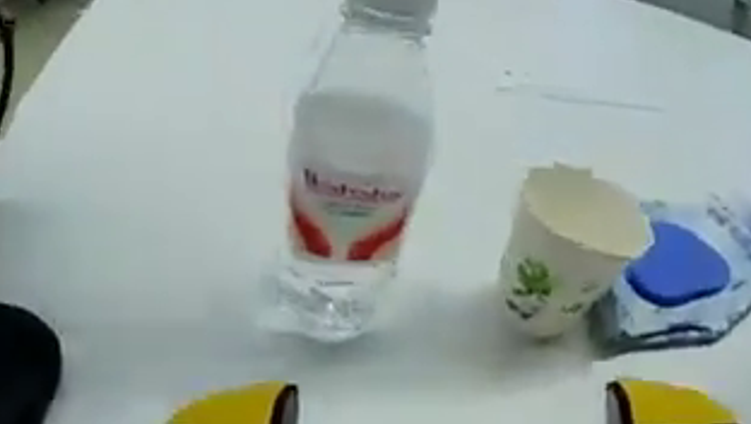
**In Hebrew reading order, which of the bottle seen at (350, 169) or the cup would be read last?**
the bottle

**If the bottle seen at (350, 169) should be pushed toward the cup, do the fingers go on its right or left side in the camera image?**
left

